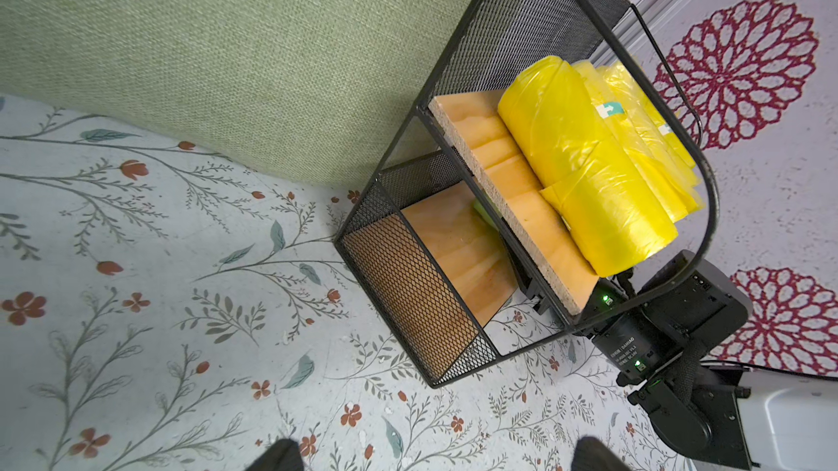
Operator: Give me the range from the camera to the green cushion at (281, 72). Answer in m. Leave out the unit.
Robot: 0.195
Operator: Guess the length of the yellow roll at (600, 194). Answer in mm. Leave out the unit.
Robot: 130
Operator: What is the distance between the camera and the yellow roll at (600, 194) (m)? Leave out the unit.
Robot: 0.196
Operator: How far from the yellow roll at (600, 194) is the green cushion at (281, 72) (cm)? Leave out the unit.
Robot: 20.2
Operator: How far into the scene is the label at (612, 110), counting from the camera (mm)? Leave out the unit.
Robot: 240
